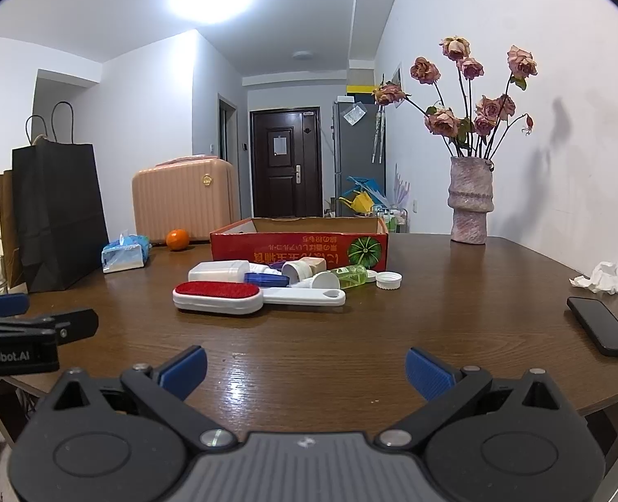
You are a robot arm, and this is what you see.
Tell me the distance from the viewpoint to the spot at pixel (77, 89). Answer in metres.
2.63 metres.

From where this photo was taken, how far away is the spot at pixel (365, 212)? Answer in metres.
2.83 metres.

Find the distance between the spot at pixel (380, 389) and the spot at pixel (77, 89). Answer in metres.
4.45 metres.

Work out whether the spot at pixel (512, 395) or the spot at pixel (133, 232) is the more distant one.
The spot at pixel (133, 232).

